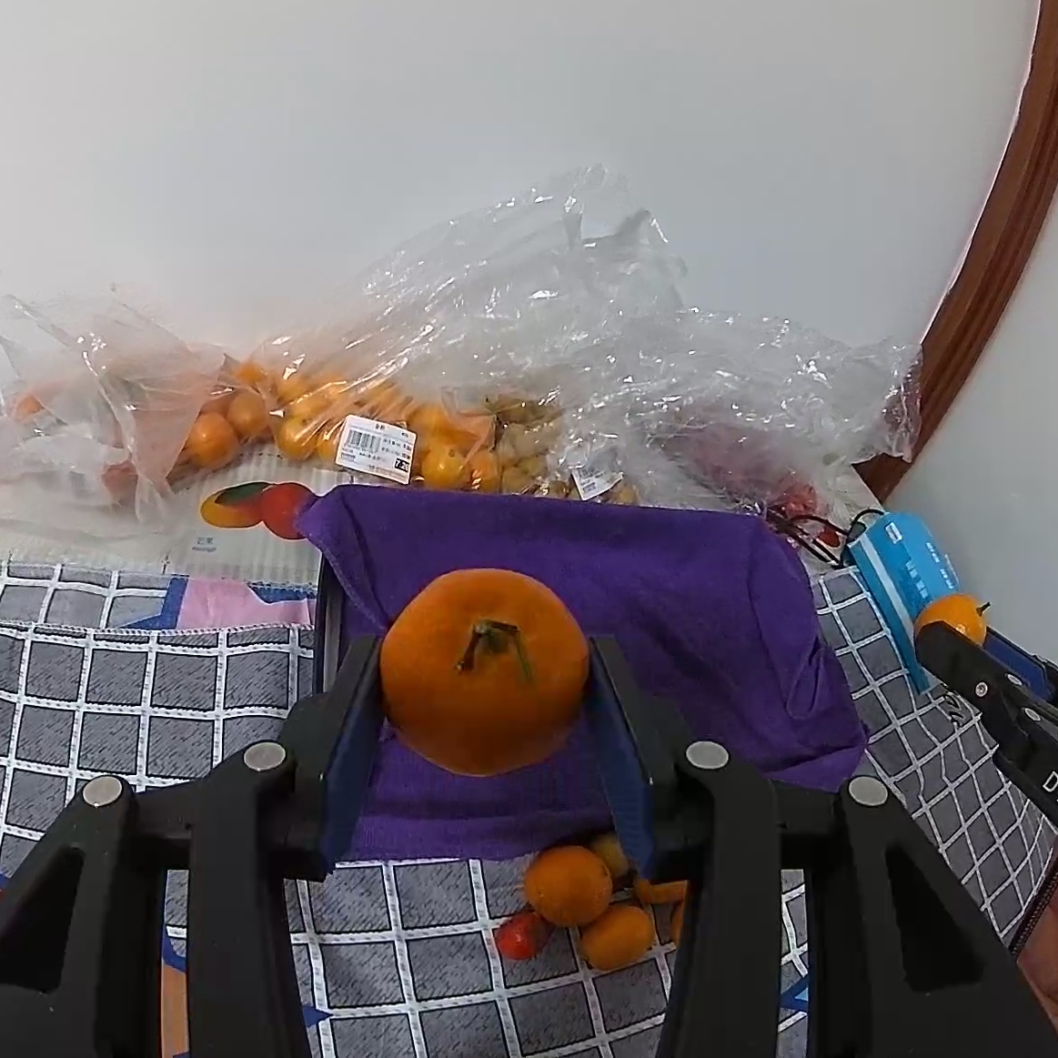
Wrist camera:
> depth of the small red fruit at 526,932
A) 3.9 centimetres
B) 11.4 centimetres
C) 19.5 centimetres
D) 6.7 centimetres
C)
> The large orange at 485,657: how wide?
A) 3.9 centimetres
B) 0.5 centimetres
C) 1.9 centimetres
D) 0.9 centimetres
A)
